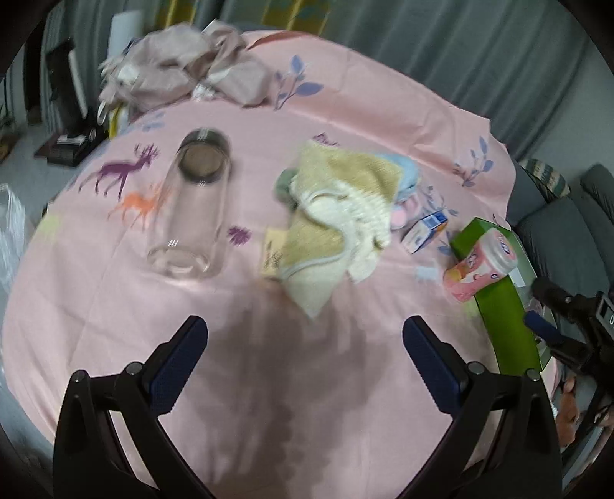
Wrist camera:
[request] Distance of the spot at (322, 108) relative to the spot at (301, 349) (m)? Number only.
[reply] 0.536
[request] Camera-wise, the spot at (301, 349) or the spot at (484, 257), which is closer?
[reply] spot at (301, 349)
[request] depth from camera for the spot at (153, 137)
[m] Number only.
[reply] 0.274
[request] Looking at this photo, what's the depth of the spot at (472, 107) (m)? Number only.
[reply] 0.802
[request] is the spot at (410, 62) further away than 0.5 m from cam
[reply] Yep
